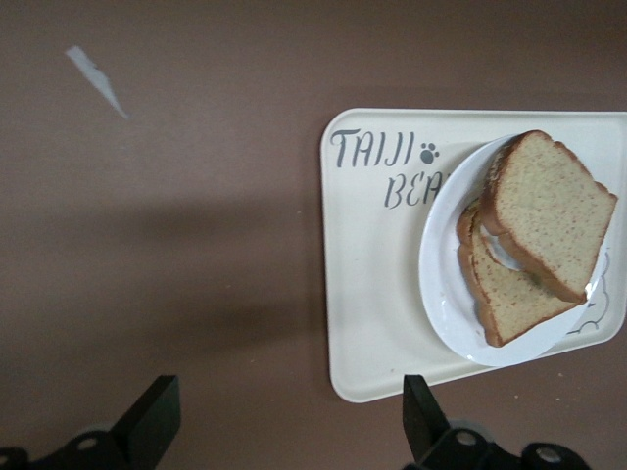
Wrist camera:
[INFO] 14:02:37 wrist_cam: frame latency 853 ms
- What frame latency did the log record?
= The log recorded a frame latency of 853 ms.
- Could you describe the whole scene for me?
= Two slices of bread sit overlapping on a round white plate, which rests on a cream tray with printed lettering and a paw print. The tray is on a plain brown surface with a pale mark near the upper left. Two black gripper fingers poke in from the bottom edge.
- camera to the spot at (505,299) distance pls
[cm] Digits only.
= 36.4
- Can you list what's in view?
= Bread slices, a plate, a tray, a brown surface, black gripper fingers
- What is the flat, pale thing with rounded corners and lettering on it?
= It is a cream-coloured serving tray.
